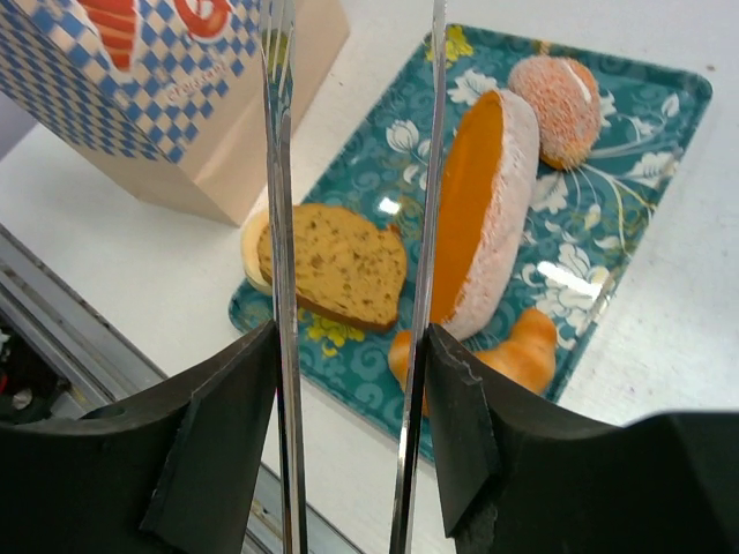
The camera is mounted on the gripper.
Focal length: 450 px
On which side of the roll located at 479,219, left or right as the camera sees it, should a brace go so it doesn't tip when the gripper pulls it sideways? Left.
To get the tray located at 647,173 out of the picture by the shortest sideways route, do I slide it right or left? Right.
